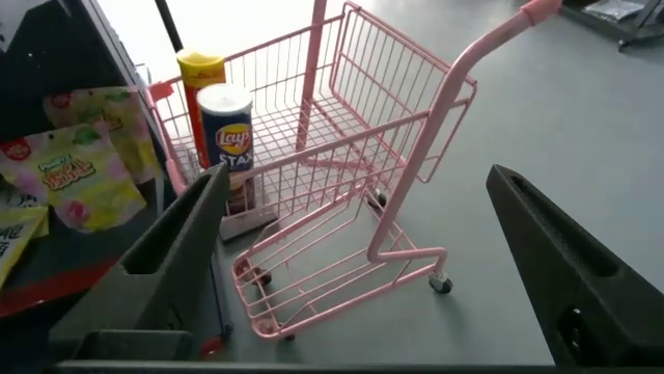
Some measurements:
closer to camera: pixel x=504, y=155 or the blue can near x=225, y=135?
the blue can near x=225, y=135
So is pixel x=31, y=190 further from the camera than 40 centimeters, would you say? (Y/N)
Y
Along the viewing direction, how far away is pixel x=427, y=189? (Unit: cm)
142.3 centimeters
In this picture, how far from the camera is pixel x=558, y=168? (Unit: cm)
152.3 centimeters
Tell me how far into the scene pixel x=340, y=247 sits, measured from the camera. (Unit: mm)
1234 millimeters
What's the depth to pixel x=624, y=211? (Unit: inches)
53.9 inches
